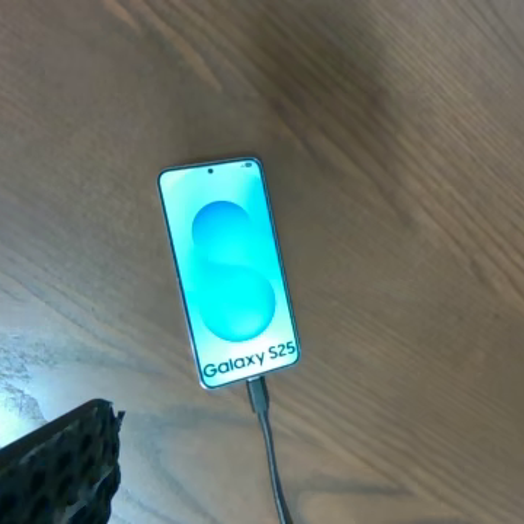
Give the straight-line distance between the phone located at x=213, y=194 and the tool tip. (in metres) 0.239 m
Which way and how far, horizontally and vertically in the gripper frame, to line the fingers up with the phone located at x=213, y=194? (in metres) left: 0.075 m; down: 0.023 m
